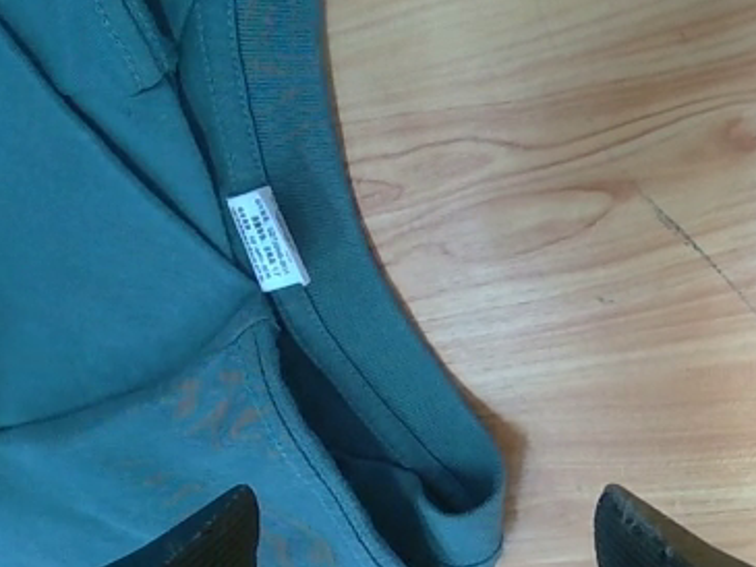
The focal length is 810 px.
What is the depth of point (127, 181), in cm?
20.8
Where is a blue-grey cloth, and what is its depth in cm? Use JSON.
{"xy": [36, 92], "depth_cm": 20.1}
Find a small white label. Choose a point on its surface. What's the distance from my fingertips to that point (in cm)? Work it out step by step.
Where the fingertips would meet: at (428, 507), depth ~ 14.9 cm
Small white label: at (274, 257), depth ~ 21.1 cm
Forward = object depth - fingertip depth = 21.1 - 14.9 = 6.2 cm
Right of the fingertips ~ -4.1 cm
Down from the fingertips ~ -5.7 cm
Distance = sqrt(forward**2 + right**2 + down**2) = sqrt(6.2**2 + (-4.1)**2 + (-5.7)**2) = 9.4 cm
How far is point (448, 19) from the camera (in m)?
0.177
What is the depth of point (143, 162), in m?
0.206
